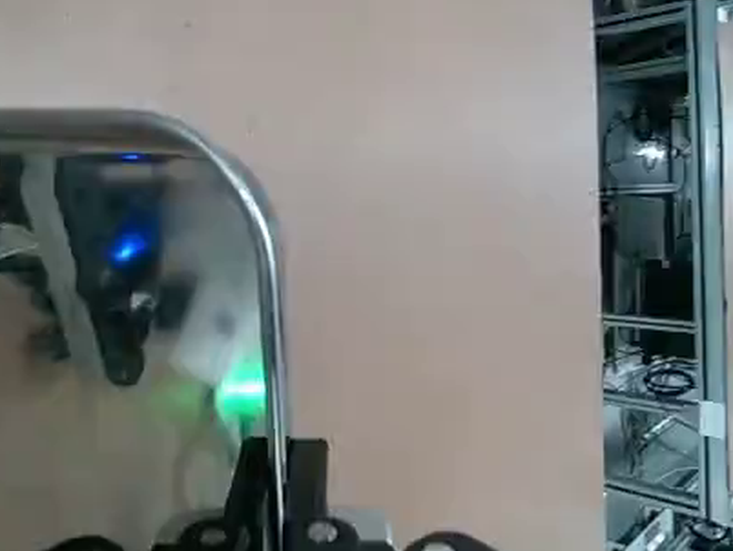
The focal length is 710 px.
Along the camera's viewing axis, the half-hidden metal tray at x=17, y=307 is 189 mm out.
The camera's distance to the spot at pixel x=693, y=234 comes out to 1628 mm.
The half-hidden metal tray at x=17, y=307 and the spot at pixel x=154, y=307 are 50 mm apart.
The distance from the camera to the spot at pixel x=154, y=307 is 167 mm.
